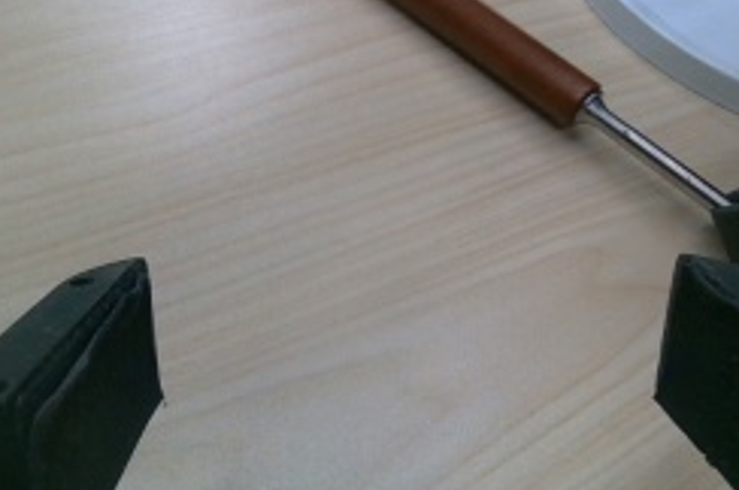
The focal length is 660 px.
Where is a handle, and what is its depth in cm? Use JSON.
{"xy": [437, 1], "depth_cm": 23.9}
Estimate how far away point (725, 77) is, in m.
0.238
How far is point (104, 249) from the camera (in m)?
0.180
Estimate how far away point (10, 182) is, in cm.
18.9
